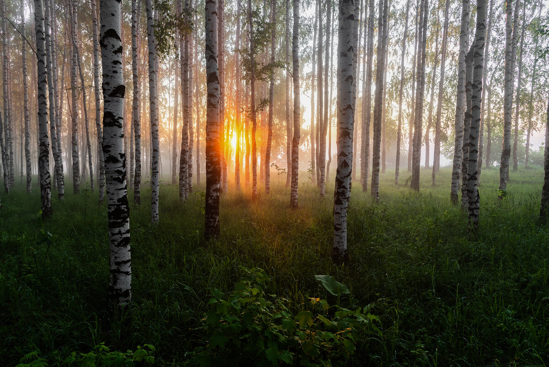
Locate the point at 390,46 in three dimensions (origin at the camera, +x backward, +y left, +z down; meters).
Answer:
(-19.45, -9.69, -11.42)

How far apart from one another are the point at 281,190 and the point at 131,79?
15543 mm

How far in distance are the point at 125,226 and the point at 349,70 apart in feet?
15.4

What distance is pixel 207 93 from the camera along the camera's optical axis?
17.6 feet

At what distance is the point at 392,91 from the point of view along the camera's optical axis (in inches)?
762

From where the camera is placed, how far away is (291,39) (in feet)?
60.9

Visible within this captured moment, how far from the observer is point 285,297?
11.5 ft

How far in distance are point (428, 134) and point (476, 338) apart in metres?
23.5

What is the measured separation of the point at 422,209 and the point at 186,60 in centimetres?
1028

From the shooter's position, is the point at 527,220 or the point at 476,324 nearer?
the point at 476,324

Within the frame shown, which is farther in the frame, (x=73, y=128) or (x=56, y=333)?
(x=73, y=128)

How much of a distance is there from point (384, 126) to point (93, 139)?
42842mm

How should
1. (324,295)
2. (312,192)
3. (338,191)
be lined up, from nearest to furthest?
(324,295)
(338,191)
(312,192)

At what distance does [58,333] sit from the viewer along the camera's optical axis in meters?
2.86

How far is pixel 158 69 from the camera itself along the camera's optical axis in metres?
21.2

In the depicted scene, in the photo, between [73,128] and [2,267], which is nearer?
[2,267]

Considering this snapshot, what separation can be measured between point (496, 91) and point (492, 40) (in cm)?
585

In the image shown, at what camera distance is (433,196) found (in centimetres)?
1105

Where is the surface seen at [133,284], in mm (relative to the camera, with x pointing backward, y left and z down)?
(-3729, 2244, 1606)

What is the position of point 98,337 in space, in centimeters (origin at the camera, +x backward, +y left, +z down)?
(-275, 207, 181)

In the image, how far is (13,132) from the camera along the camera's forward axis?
74.5 feet

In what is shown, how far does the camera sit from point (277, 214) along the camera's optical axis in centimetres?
785

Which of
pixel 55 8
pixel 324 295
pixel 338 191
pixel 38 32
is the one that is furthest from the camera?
pixel 55 8
